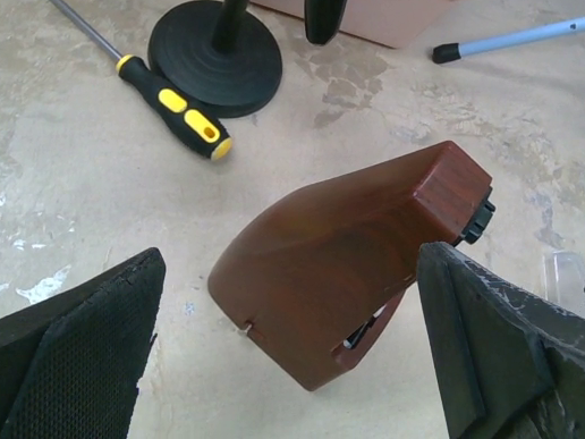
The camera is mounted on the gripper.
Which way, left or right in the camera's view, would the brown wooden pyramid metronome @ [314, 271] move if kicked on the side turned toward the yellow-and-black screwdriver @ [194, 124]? Right
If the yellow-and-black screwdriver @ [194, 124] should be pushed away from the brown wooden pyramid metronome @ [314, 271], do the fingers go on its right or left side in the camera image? Right
